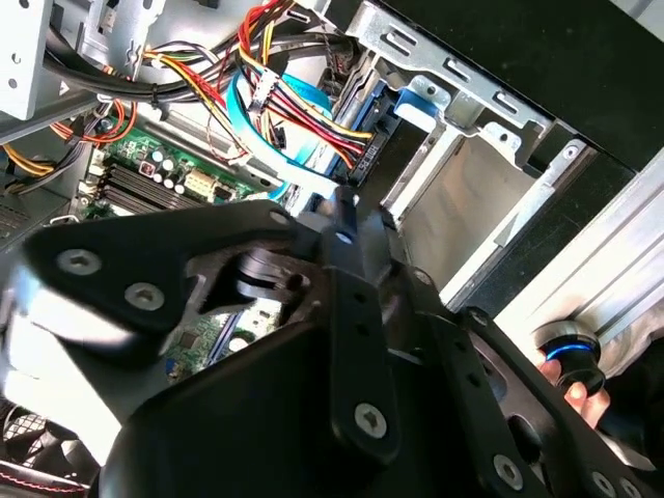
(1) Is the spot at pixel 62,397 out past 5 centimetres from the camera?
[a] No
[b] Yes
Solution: b
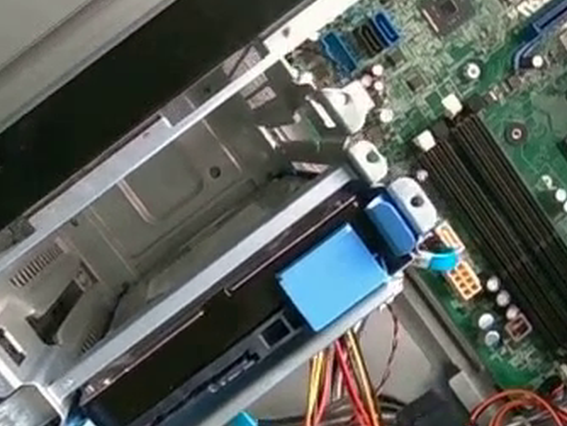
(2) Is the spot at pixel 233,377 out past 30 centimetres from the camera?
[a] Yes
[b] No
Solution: b
